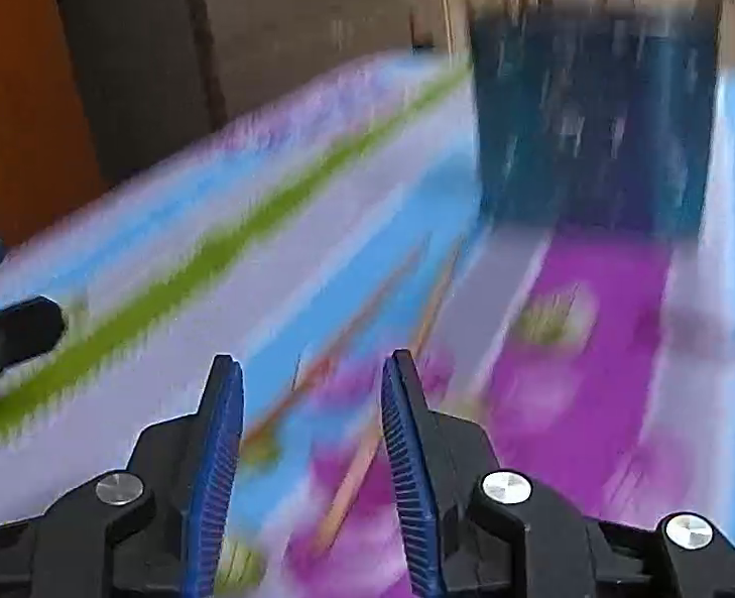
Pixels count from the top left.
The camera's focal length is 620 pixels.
which one is more distant the spot at [310, 48] or the spot at [536, 12]
the spot at [310, 48]

distance camera the spot at [606, 415]
approx. 9.7 inches

Estimate the distance from the camera to the spot at [309, 19].
approx. 37.5 inches

how much further back is the spot at [137, 43] compared to the spot at [724, 299]
approx. 23.6 inches

Find the real distance, not the image one, between the spot at [367, 176] and the spot at [309, 19].
approx. 23.8 inches

How distant is the spot at [606, 415] from the spot at [724, 299]?
approx. 4.4 inches

How far is the spot at [367, 176] from where the picture was taken?
approx. 18.9 inches

